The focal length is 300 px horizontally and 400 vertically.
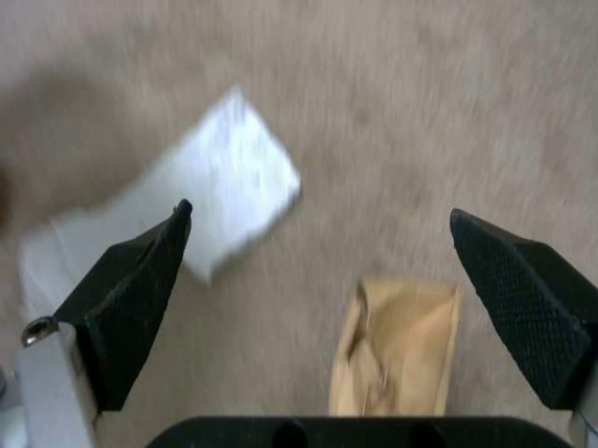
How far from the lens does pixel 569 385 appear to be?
0.073 meters

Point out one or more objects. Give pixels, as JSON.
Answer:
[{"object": "white tissue", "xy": [230, 180]}, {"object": "brown paper bag", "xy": [395, 345]}]

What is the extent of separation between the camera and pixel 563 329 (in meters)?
0.073

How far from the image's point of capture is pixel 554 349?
7.5 centimetres

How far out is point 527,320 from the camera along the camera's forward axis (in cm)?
8.3

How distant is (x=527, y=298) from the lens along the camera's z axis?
0.274 feet
